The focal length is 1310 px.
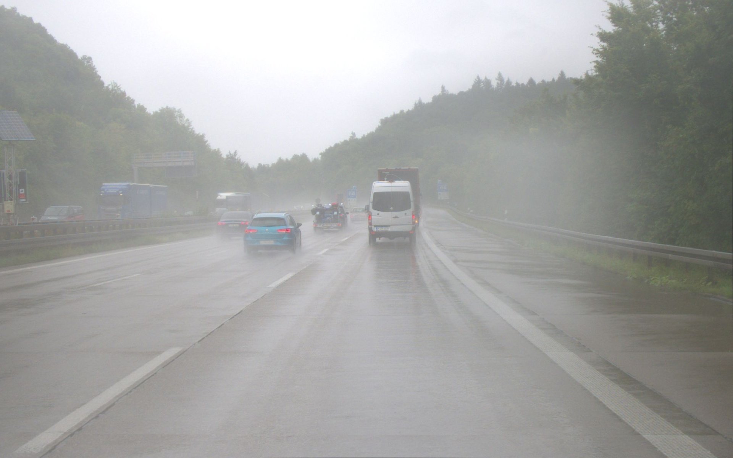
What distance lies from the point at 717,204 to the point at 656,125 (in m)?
12.5

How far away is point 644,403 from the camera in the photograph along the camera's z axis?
10.0m

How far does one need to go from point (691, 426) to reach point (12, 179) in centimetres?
3910

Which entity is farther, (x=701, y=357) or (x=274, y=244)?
(x=274, y=244)

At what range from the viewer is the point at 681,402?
32.9ft

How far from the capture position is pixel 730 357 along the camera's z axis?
13.1 metres

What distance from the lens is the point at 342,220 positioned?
262 ft

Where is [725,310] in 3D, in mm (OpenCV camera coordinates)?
(5975, 1425, 21644)

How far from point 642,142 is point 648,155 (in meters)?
0.55

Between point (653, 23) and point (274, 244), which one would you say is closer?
point (274, 244)

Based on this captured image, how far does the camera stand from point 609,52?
4637cm

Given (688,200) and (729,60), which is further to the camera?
(688,200)

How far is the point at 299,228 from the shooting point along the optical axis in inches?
1685

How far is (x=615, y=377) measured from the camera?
38.3ft

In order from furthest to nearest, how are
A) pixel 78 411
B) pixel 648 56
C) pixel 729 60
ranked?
pixel 648 56, pixel 729 60, pixel 78 411

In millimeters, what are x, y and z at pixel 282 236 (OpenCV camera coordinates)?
(-2643, 385, 42446)

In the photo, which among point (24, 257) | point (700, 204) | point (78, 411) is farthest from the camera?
point (700, 204)

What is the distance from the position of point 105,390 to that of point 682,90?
38.5 metres

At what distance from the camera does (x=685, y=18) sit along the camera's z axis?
49778mm

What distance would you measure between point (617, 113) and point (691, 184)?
8089 millimetres

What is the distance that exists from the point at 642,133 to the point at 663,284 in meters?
23.3

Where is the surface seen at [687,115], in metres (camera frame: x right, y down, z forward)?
(11.21, -3.74, 45.32)

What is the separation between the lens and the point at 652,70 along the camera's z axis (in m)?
47.5
